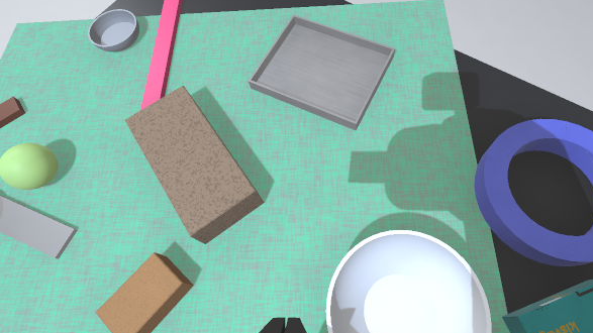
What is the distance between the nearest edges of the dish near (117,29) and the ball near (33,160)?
4.5 inches
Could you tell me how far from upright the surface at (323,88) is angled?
90°
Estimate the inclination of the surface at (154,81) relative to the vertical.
90°
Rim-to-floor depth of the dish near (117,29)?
0.5 inches
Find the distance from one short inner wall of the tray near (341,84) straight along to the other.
4.2 inches
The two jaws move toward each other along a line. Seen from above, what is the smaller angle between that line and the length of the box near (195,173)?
53°
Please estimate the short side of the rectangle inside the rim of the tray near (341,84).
3.4 inches
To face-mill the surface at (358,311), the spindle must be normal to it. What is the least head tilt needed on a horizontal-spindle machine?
49°
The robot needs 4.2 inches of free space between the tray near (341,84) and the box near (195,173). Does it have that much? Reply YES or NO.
NO
